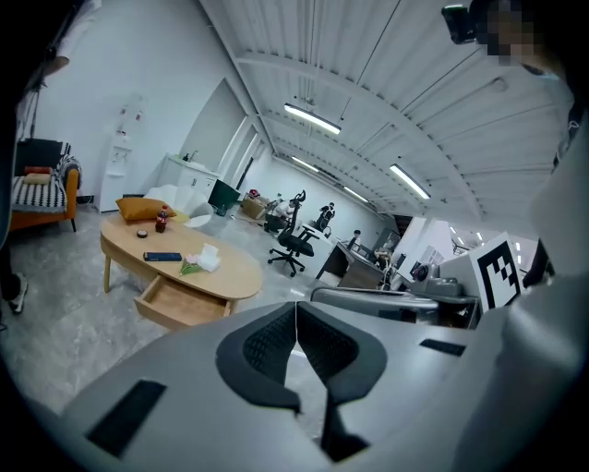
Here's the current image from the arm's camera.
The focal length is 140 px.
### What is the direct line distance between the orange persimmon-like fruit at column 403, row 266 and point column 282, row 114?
not visible

### How far do you reckon point column 241, row 184 is from point column 308, row 140?
2.81 m

### Tell me the distance from the viewpoint to point column 417, row 216.
3.55 m

